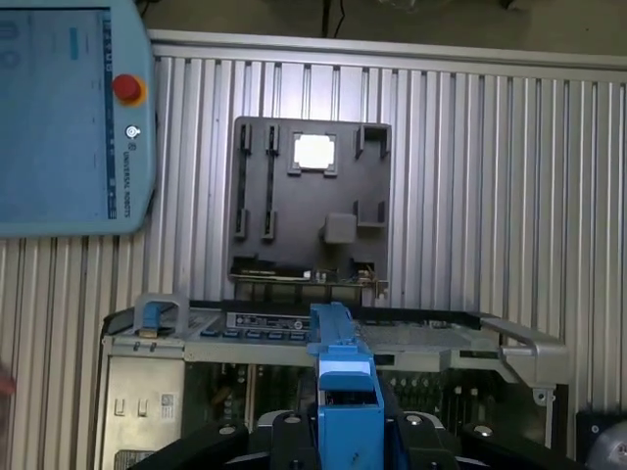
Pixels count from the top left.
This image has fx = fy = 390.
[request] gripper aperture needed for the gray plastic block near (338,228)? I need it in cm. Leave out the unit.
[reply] 3
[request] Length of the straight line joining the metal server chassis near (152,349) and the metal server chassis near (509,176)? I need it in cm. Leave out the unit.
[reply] 48
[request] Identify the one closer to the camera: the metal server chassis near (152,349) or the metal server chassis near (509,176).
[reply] metal server chassis near (152,349)
